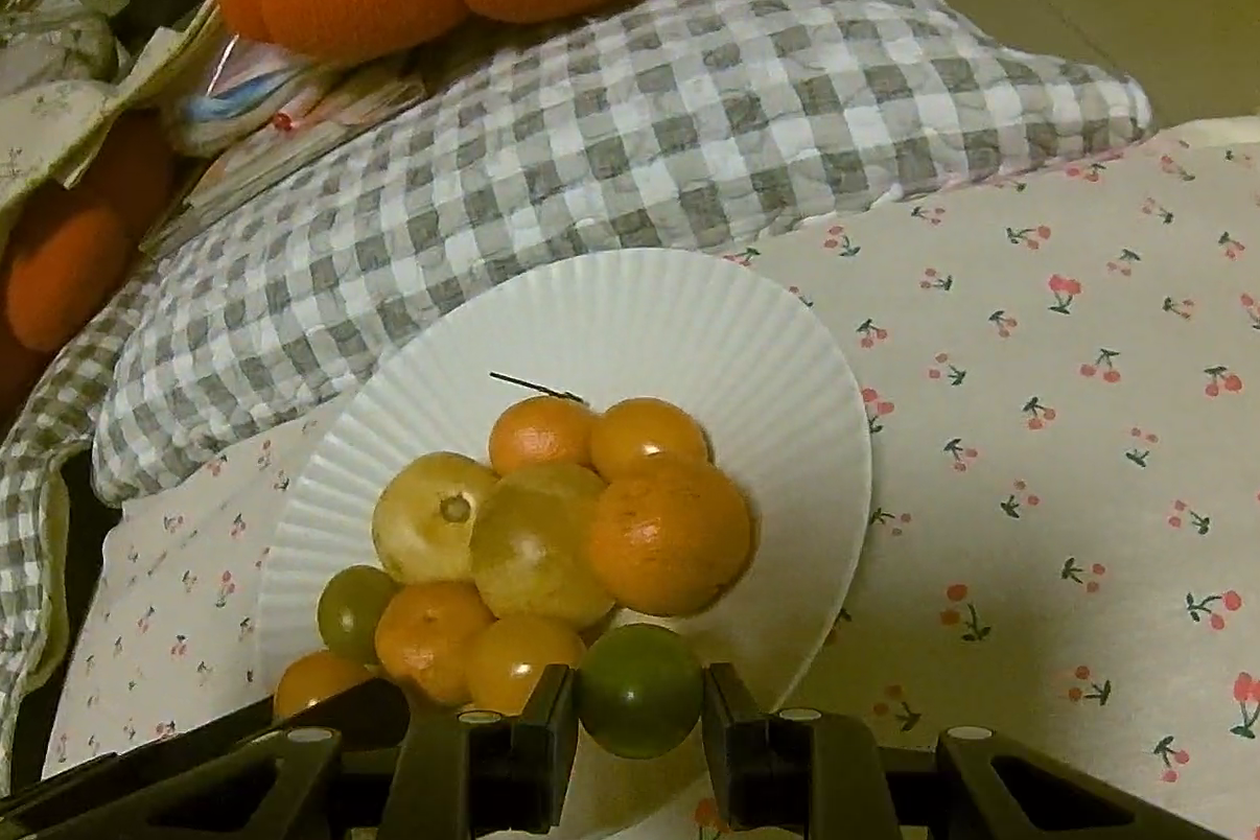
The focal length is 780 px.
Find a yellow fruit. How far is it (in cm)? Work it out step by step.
Pixel: (530, 564)
Edges: (532, 465), (546, 616)
Apparent size = √((546 − 532)² + (616 − 465)²) = 152 px
True size ≈ 4.2 cm
Depth = focal length × true size / apparent size = 780 × 4.2 / 152 = 21.6 cm
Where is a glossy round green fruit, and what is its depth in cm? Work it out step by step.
Pixel: (640, 672)
Edges: (639, 624), (639, 759)
Apparent size = 759 − 624 = 135 px
True size ≈ 2.5 cm
Depth = focal length × true size / apparent size = 780 × 2.5 / 135 = 14.4 cm
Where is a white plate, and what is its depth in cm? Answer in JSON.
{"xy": [698, 332], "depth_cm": 25.0}
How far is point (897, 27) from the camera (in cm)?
27.7
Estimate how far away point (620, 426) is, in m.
0.23
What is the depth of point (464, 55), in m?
0.41
